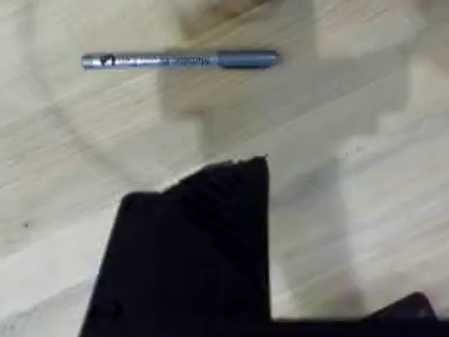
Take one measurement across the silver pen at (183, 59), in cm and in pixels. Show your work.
True size ~ 14.4 cm
Edges: (81, 61), (278, 59)
Size in pixels = sqrt((278 - 81)**2 + (61 - 59)**2) = 197 px
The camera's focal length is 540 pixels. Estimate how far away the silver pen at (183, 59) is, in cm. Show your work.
Depth = focal length * true size / size in pixels = 540 * 14.4 / 197 = 39.5 cm
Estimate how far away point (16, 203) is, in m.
0.414
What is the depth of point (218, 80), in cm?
41.1
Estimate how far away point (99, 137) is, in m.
0.410
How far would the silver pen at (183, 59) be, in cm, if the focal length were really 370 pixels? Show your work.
Depth = focal length * true size / size in pixels = 370 * 14.4 / 197 = 27.0 cm
